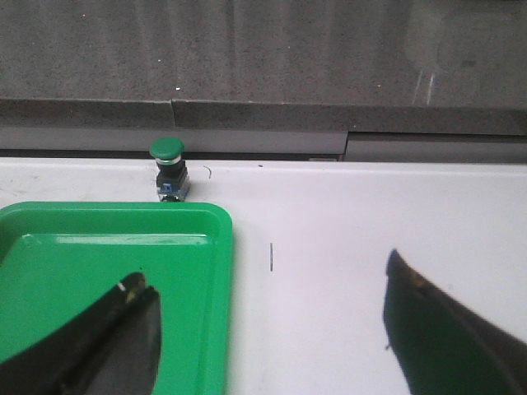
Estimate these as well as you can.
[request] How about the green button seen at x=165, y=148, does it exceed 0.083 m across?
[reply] no
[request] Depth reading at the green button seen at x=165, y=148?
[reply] Close to 0.460 m.
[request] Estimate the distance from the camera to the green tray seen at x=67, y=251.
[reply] I'd estimate 0.440 m.
